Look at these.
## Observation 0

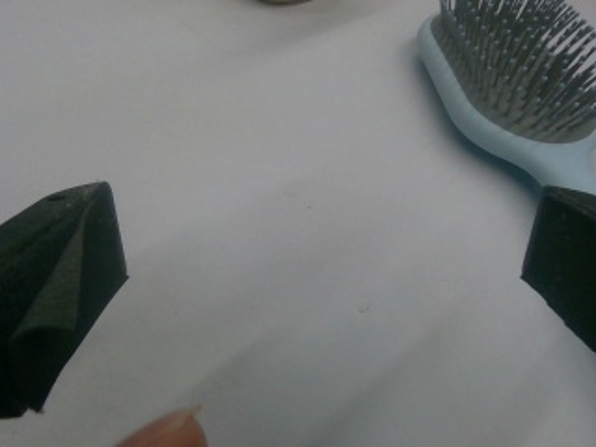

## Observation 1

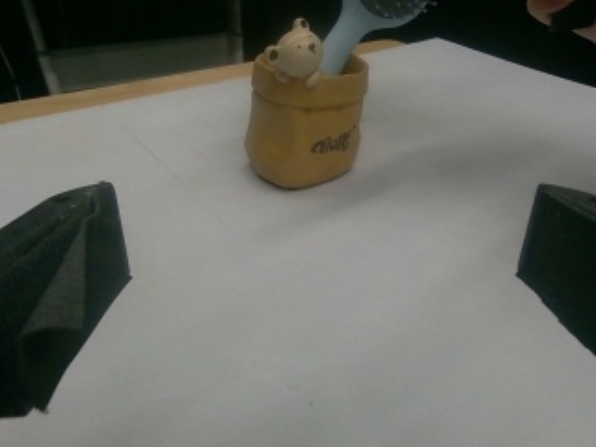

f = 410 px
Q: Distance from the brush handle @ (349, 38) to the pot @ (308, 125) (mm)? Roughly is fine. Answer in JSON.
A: {"result_mm": 68}
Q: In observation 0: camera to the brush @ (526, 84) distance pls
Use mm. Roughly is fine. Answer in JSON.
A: {"result_mm": 174}
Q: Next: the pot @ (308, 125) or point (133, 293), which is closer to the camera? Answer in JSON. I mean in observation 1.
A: {"result": "point (133, 293)"}
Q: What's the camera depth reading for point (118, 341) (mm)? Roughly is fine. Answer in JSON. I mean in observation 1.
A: {"result_mm": 182}
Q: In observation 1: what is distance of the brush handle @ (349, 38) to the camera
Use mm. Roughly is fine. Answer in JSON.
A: {"result_mm": 268}
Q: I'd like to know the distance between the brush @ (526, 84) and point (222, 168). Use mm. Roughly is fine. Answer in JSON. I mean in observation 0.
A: {"result_mm": 137}
